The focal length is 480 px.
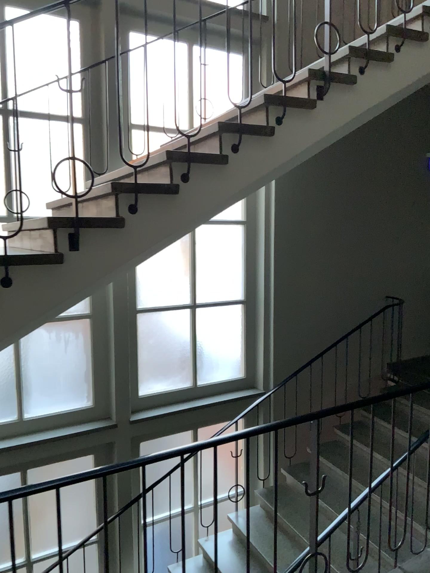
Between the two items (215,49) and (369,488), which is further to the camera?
(215,49)

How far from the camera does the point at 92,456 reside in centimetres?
422

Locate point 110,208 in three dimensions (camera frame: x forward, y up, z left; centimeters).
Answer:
(229, 35, 50)

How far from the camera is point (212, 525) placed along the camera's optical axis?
6.12ft

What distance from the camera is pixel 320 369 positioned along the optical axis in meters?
4.98

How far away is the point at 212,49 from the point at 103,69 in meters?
1.20

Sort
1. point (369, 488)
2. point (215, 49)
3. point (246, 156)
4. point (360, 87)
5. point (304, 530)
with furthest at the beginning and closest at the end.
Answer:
point (215, 49)
point (304, 530)
point (360, 87)
point (246, 156)
point (369, 488)

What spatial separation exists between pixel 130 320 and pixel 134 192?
2062 millimetres

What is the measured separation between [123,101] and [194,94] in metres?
0.85

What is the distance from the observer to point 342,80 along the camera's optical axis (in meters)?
2.90

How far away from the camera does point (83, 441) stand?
4191 mm

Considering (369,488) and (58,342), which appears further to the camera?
(58,342)

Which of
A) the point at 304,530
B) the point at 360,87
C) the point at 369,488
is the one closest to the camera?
the point at 369,488

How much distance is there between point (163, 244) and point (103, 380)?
2.27 metres

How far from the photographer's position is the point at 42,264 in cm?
214

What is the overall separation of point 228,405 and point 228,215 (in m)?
1.96

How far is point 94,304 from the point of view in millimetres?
4246

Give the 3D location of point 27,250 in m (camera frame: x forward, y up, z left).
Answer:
(2.11, 0.13, 0.83)

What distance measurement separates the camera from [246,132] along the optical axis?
2611 mm

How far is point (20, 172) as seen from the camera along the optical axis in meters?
3.66

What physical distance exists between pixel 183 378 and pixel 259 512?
4.72 feet

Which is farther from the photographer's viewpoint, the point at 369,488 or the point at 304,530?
the point at 304,530

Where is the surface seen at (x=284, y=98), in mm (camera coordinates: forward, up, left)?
(2779, 1059, -410)
